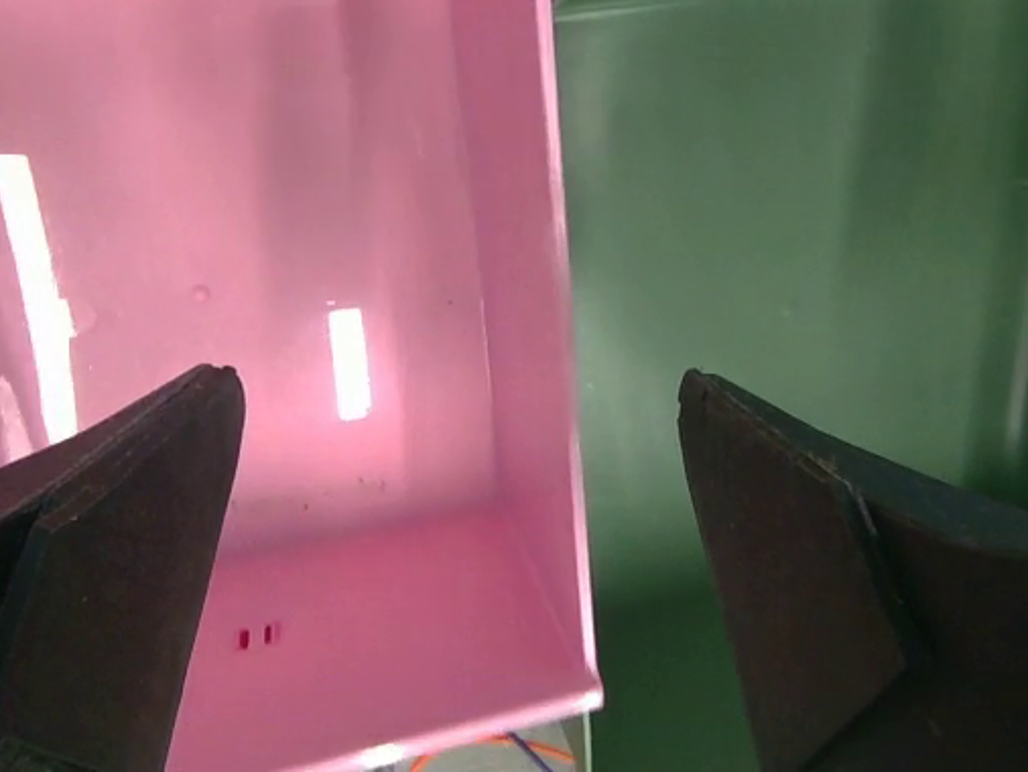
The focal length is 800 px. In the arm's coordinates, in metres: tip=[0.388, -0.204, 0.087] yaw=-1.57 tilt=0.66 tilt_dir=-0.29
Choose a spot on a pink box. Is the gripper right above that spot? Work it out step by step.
Pink box: pixel (161, 122)
Going straight down, the gripper lands at: (405, 296)
Offset right in the picture ≈ -0.057 m
Offset up in the picture ≈ 0.047 m
Picture right, in the arm's axes = (cos(yaw), sin(yaw)) = (cos(-1.57), sin(-1.57)) = (0.001, -1.000)
Picture up, in the arm's axes = (-sin(yaw), cos(yaw)) = (1.000, 0.001)
Move = offset right * picture right + offset up * picture up = -0.057 * (0.001, -1.000) + 0.047 * (1.000, 0.001) = (0.047, 0.057) m
Goal = tip + move = (0.388, -0.204) + (0.047, 0.057) = (0.435, -0.147) m
Distance to move = sqrt(0.047^2 + 0.057^2) = 0.074 m
Lined up (within 0.02 m)? 0.074 >= 0.02, so no
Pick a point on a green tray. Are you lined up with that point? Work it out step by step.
Green tray: pixel (848, 167)
Going straight down, the gripper lands at: (405, 296)
Offset right in the picture ≈ 0.130 m
Offset up in the picture ≈ 0.033 m
Picture right, in the arm's axes = (cos(yaw), sin(yaw)) = (cos(-1.57), sin(-1.57)) = (0.001, -1.000)
Picture up, in the arm's axes = (-sin(yaw), cos(yaw)) = (1.000, 0.001)
Move = offset right * picture right + offset up * picture up = 0.130 * (0.001, -1.000) + 0.033 * (1.000, 0.001) = (0.033, -0.130) m
Goal = tip + move = (0.388, -0.204) + (0.033, -0.130) = (0.421, -0.334) m
Distance to move = sqrt(0.033^2 + (-0.130)^2) = 0.134 m
Lined up (within 0.02 m)? 0.134 >= 0.02, so no
